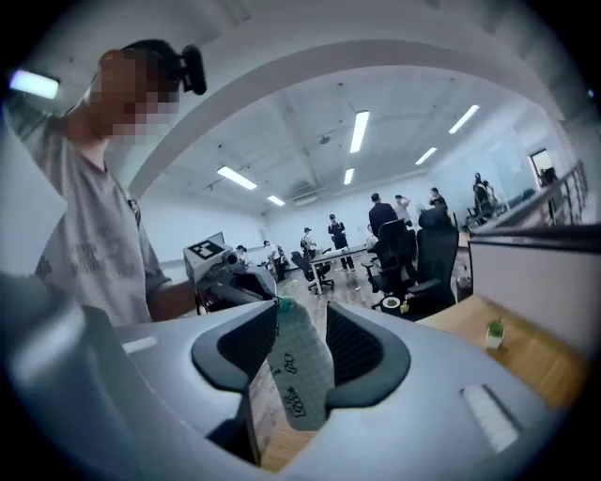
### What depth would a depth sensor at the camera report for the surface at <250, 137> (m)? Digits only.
2.51

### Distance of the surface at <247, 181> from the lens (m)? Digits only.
3.14

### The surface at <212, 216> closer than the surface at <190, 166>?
Nope

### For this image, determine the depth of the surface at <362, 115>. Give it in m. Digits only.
1.77

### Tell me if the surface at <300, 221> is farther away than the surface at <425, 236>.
Yep

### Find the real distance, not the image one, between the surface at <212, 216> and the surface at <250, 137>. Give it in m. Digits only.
2.41

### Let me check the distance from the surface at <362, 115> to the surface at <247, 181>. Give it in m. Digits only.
2.72

